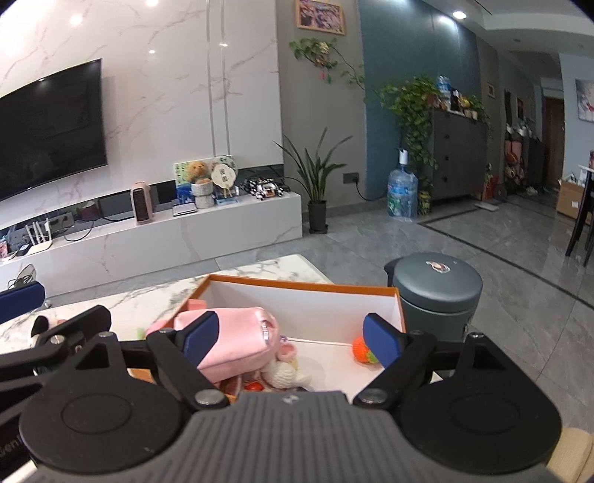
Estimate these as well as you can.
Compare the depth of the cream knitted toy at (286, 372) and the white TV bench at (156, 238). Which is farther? the white TV bench
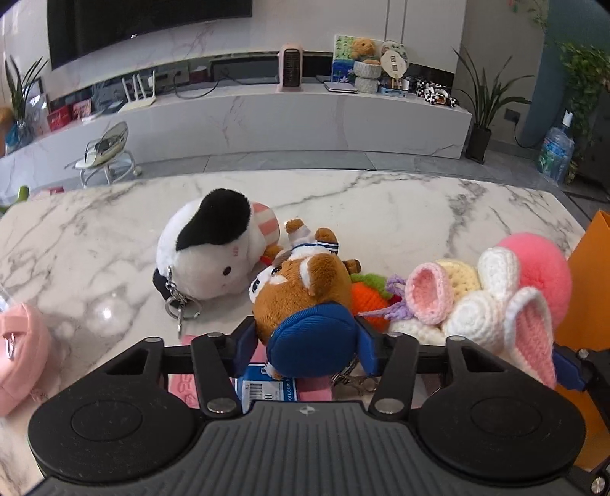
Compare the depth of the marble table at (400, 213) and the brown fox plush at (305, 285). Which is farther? the marble table
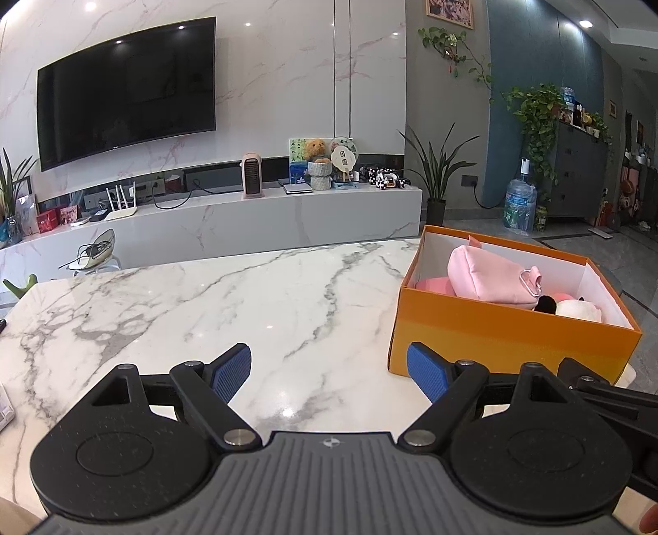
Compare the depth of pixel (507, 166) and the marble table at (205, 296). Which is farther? pixel (507, 166)
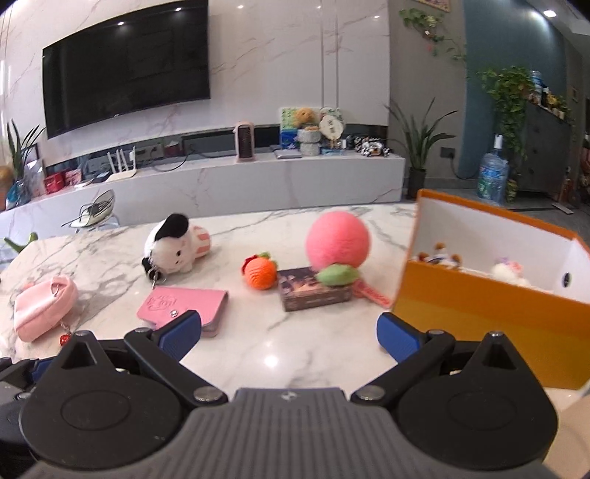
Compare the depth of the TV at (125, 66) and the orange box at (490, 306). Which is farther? the TV
